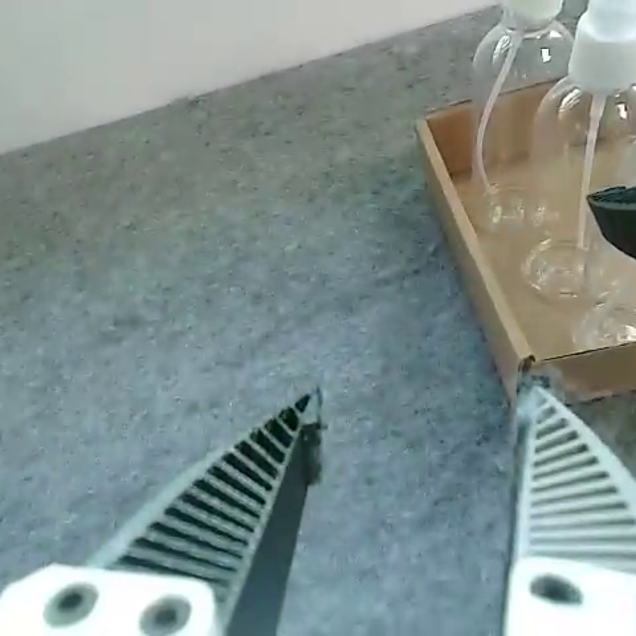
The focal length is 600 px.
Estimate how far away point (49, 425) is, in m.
0.278
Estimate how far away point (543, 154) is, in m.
0.221
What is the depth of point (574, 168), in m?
0.217
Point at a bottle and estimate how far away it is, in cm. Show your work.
Position in the image: (587, 119)
Edges: (534, 122), (620, 159)
Size in pixels = √((620 − 534)² + (159 − 122)²) = 94 px
True size ≈ 3.2 cm
Depth = focal length × true size ÷ size in pixels = 600 × 3.2 ÷ 94 = 20.4 cm
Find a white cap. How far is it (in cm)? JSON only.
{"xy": [614, 33], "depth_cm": 17.7}
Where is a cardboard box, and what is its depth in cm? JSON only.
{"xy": [514, 345], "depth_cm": 21.4}
